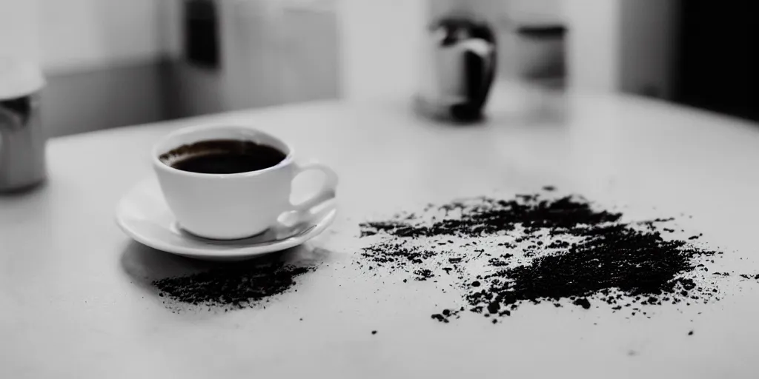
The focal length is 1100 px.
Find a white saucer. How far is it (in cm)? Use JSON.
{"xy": [174, 240], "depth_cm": 69.1}
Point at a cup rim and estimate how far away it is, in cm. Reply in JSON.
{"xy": [211, 127], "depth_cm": 73.6}
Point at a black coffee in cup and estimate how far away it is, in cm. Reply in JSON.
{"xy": [222, 156], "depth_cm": 72.5}
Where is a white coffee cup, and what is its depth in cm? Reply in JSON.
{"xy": [236, 189], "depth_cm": 67.2}
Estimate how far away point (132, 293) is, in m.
0.659
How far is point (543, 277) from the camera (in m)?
0.680
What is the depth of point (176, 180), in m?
0.674
